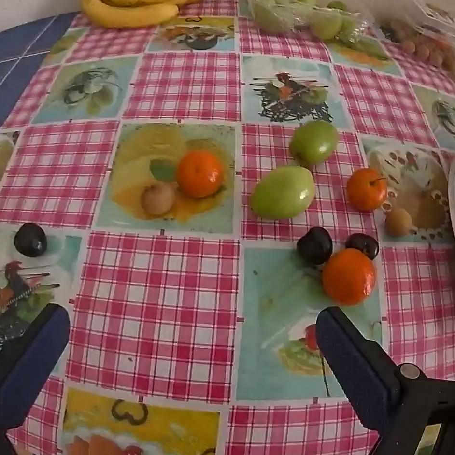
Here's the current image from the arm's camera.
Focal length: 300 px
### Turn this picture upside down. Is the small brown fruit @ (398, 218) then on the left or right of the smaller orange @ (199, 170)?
Left.

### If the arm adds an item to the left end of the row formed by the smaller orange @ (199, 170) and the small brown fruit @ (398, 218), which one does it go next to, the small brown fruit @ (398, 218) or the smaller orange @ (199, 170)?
The smaller orange.

